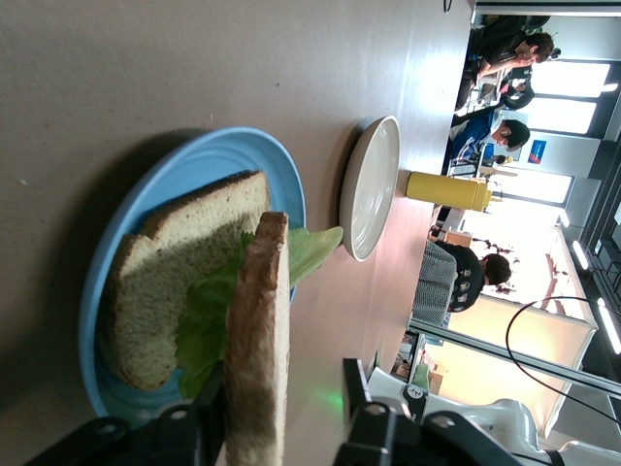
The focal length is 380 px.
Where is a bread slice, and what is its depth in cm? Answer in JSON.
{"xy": [190, 235], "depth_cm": 21.5}
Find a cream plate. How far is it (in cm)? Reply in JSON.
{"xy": [372, 172], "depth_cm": 54.5}
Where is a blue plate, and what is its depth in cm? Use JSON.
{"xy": [223, 152], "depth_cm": 23.7}
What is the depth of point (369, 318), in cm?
82.3
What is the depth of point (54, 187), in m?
0.158
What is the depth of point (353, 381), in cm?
13.7
